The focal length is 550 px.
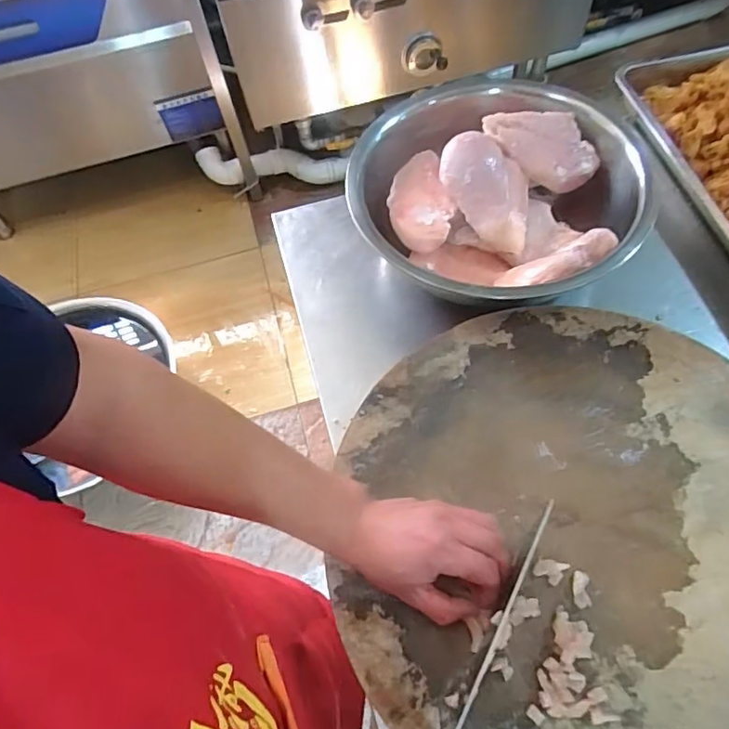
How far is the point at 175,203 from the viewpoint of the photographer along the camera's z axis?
196.4 centimetres

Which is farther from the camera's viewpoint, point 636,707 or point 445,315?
point 445,315

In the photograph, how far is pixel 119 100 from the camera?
1734 millimetres

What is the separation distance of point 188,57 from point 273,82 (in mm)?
269

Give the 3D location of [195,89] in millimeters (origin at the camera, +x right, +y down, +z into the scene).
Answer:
(-516, -840, 1668)

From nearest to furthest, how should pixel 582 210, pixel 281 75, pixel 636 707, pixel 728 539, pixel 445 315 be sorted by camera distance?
pixel 636 707, pixel 728 539, pixel 445 315, pixel 582 210, pixel 281 75

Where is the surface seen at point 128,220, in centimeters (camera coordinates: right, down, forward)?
(-85.6, -52.3, 199.3)

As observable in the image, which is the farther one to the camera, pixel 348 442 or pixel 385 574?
pixel 348 442

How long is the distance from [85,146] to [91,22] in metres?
0.52

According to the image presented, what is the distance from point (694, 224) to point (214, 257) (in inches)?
58.53

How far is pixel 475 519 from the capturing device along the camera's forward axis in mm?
455

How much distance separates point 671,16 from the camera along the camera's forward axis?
186.6 cm

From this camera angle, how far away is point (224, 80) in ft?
5.61

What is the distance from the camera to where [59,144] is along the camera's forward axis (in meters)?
1.87

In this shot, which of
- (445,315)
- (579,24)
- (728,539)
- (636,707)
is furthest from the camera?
(579,24)

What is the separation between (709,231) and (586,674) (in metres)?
0.58

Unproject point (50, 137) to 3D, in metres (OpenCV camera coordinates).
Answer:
(-1.061, -0.767, 1.856)

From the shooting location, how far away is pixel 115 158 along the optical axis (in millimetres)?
1910

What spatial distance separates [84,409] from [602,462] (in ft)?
1.45

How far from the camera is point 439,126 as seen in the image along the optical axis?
0.75 meters

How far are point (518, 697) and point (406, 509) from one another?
0.17m

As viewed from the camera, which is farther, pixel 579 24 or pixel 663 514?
pixel 579 24

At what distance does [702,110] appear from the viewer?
71.7 cm
